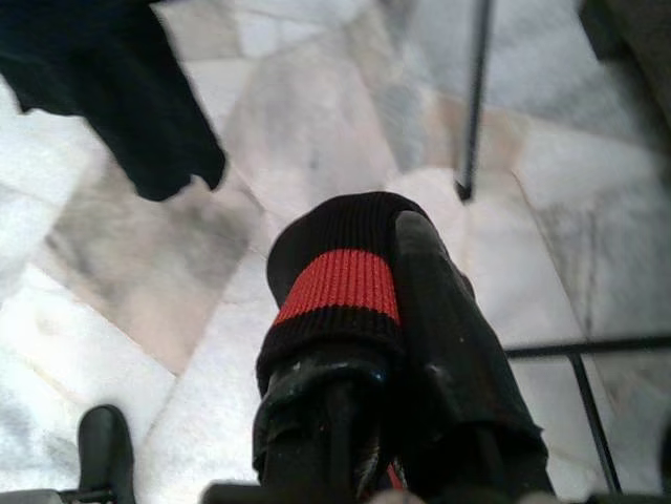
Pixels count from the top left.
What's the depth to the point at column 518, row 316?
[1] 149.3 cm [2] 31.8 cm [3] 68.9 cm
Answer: 3
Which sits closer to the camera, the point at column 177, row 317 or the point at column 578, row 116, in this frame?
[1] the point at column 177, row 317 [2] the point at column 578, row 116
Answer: 1
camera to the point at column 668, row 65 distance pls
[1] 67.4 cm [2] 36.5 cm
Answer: 1
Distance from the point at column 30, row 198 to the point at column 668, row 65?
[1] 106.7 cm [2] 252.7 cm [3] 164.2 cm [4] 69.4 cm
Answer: 1
